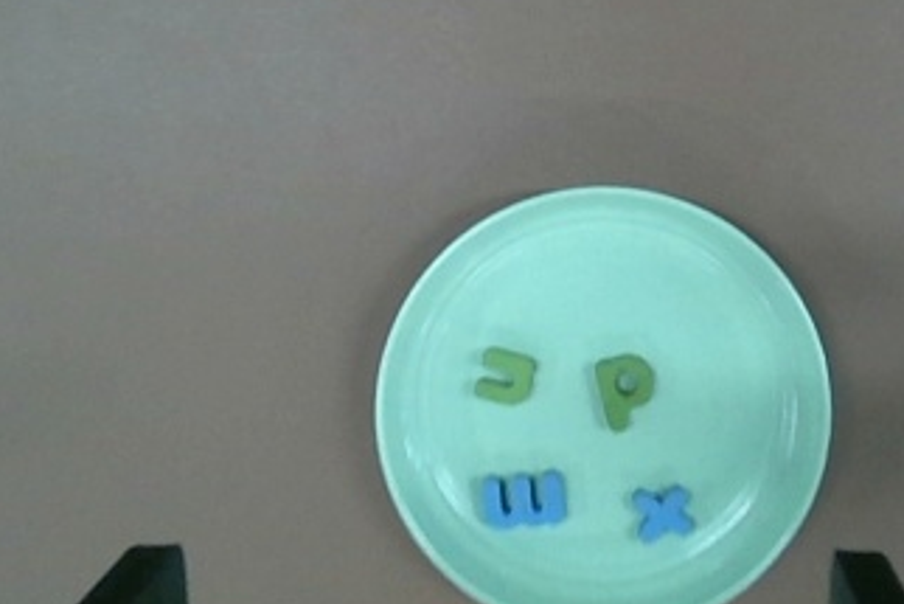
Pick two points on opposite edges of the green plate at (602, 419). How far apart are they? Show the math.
Actual span ≈ 19.9 cm
Edges: (377, 412), (829, 412)
Span in the image = 829 - 377 = 452 px
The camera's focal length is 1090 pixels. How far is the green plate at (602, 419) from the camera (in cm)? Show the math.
Depth = focal length × actual span / span in the image = 1090 × 19.9 / 452 = 48.0 cm
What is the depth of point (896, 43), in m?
0.50
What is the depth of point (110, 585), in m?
0.14
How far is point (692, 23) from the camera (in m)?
0.50
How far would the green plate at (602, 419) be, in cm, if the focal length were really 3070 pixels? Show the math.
Depth = focal length × actual span / span in the image = 3070 × 19.9 / 452 = 135.2 cm
